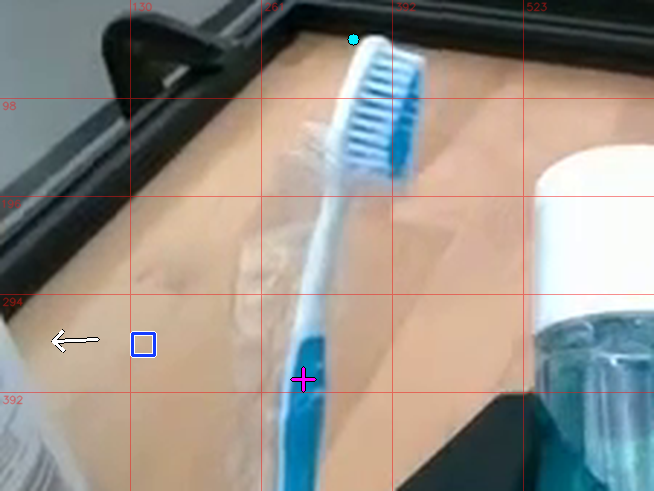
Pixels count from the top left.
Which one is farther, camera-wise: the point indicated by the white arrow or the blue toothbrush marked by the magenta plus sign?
point indicated by the white arrow
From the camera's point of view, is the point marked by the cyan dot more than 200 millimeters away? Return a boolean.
True
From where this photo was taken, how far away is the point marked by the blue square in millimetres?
398
